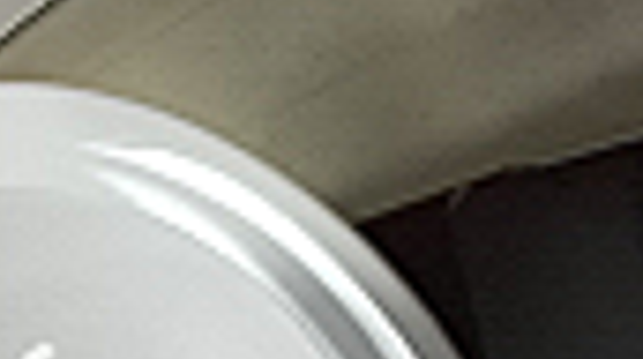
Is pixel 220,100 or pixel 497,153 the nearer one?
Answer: It's pixel 497,153.
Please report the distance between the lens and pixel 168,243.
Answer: Its depth is about 16.5 cm.
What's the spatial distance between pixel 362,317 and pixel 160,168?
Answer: My estimate is 5.7 cm.
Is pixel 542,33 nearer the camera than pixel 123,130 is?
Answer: no
